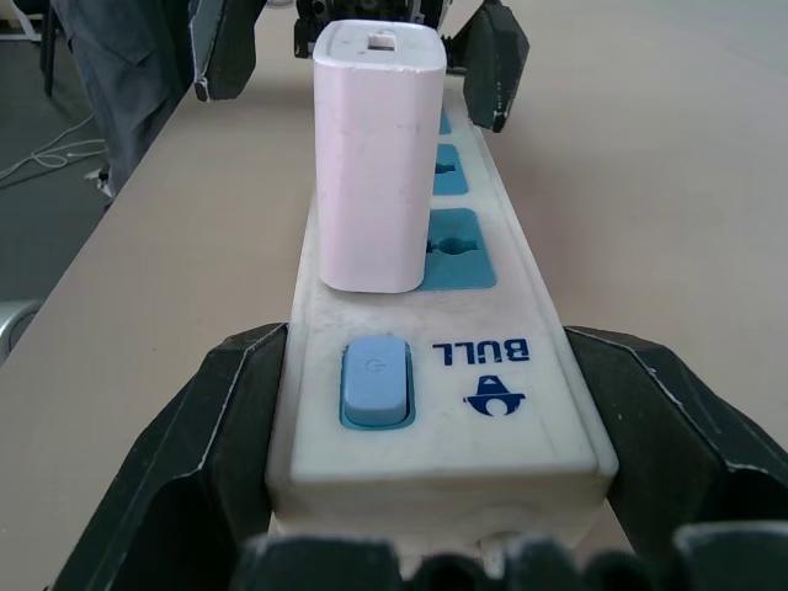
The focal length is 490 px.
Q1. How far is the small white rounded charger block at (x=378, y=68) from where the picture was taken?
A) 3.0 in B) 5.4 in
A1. A

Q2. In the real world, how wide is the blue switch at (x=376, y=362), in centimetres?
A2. 1.1 cm

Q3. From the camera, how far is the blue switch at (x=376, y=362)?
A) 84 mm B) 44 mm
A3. A

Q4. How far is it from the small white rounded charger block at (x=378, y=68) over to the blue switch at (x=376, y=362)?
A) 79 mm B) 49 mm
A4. B

